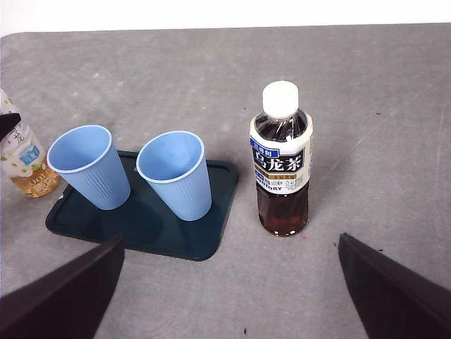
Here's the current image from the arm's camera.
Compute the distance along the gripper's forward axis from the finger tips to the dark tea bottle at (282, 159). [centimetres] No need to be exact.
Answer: 17 centimetres
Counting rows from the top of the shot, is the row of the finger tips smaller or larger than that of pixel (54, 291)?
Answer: smaller
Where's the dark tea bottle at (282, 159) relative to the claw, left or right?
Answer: right
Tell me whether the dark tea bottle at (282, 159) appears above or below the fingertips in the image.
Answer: above
